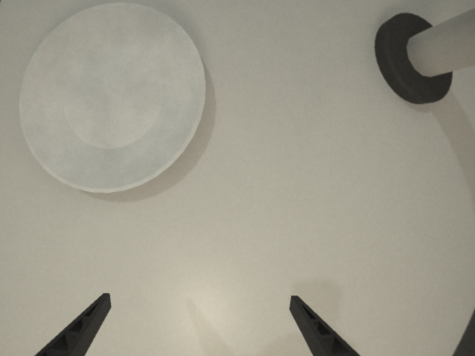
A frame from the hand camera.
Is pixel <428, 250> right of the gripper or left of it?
Right!

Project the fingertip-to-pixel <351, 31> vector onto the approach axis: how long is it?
10.6 cm from the fingertips.

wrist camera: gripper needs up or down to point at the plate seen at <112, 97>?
Move up in the image.

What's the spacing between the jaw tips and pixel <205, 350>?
Distance is 15.7 cm.

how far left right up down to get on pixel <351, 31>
13.6 cm to the right and 19.3 cm up, roughly.

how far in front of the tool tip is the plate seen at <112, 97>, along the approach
10.4 cm or so.

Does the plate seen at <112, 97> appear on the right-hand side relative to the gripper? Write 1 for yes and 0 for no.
0

